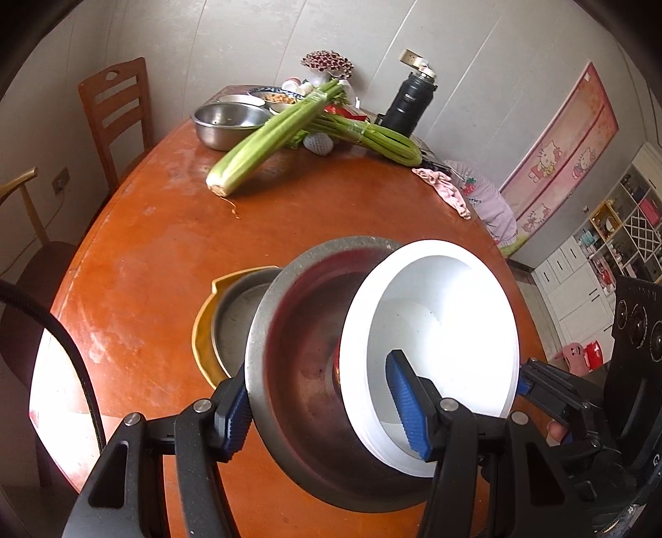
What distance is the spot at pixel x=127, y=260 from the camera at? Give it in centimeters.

22.7 cm.

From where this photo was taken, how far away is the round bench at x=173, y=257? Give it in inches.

10.0 in.

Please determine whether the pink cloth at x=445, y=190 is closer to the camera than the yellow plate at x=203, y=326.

No.

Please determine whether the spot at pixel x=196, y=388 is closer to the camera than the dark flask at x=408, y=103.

Yes.

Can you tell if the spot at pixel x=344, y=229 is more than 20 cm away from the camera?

Yes.

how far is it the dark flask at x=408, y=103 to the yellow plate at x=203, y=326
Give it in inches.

29.7 in.

